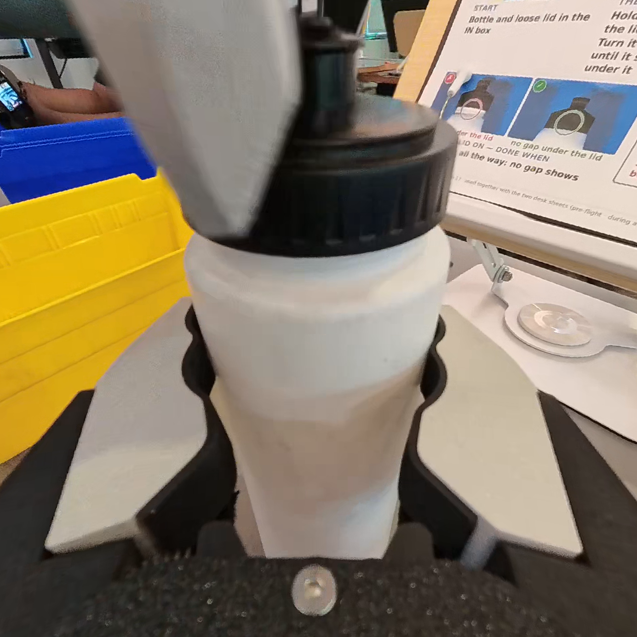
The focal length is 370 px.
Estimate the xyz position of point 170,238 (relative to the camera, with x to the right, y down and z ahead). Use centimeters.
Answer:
(-19.3, -10.1, 48.9)

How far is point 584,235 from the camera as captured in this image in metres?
0.21

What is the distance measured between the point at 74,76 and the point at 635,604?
446.2 cm

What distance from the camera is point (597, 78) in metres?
0.22

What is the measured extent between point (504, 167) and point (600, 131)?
0.167ft

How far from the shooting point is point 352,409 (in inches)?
3.73

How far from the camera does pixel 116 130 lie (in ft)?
2.76

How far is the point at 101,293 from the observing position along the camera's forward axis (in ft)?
0.81

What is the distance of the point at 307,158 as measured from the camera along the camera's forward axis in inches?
2.53

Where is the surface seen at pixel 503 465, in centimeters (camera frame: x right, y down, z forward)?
(3.5, 2.8, 6.9)

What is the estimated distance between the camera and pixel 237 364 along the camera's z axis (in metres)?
0.09

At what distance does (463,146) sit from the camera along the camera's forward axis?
266 millimetres

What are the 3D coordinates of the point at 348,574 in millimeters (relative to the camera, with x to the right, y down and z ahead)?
(4, 35, 49)

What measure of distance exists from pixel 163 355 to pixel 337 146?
0.07 m

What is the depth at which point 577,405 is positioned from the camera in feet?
0.91

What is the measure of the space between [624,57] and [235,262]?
27.0cm

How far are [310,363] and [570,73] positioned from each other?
0.870 feet
